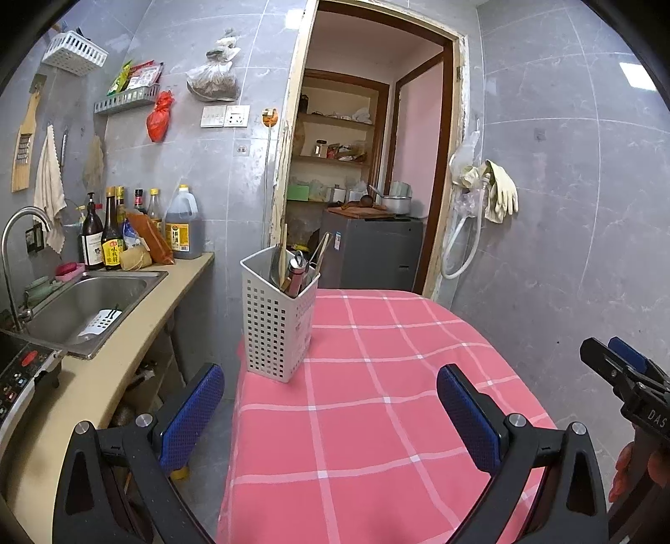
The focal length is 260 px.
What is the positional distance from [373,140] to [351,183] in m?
0.440

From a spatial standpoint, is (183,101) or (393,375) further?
(183,101)

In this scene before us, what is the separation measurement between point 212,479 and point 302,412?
78.7 cm

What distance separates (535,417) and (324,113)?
7.776ft

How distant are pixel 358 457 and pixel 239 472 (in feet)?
0.419

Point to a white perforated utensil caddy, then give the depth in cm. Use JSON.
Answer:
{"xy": [277, 327], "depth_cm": 31.8}

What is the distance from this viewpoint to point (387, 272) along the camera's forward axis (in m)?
1.462

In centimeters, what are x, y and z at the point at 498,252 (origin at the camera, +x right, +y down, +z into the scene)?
(65.9, -15.3, 85.7)

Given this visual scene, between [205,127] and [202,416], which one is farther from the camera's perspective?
[205,127]

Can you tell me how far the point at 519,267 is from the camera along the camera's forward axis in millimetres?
753

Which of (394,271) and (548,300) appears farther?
(394,271)

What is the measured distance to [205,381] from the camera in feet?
0.297

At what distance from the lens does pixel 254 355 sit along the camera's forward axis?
347 millimetres

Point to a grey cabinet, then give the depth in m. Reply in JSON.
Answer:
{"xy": [373, 251], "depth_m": 1.385}

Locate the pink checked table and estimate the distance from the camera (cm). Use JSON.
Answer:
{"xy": [377, 402], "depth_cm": 32.6}

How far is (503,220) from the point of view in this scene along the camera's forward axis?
0.815 m

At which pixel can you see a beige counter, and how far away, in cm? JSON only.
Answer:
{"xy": [126, 335], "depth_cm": 35.3}

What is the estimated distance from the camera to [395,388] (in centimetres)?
35.7

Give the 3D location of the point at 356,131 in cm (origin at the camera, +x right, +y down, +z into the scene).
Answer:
(23.3, -143.0, 199.5)

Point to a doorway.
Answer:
(369,180)

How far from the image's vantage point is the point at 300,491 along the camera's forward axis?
190mm

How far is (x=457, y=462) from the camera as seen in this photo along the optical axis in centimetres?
22.3

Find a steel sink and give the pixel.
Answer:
(84, 306)
